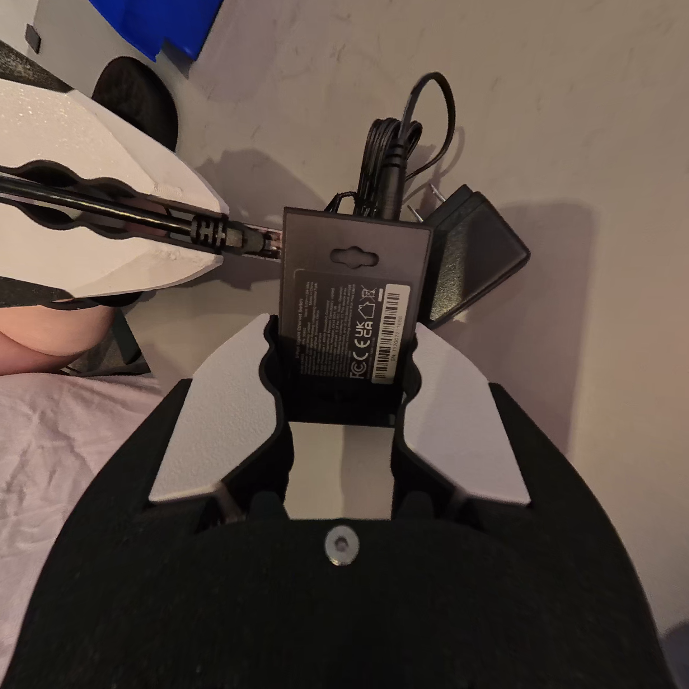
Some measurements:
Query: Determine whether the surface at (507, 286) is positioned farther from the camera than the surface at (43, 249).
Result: Yep.
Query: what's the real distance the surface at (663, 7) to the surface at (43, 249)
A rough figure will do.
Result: About 25 centimeters.
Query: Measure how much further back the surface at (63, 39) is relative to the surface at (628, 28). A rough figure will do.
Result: About 23 centimeters.
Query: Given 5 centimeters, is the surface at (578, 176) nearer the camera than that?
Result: Nope.
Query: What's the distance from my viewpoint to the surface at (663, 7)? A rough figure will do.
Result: About 11 centimeters.
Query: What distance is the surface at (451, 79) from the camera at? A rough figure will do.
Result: About 15 centimeters.
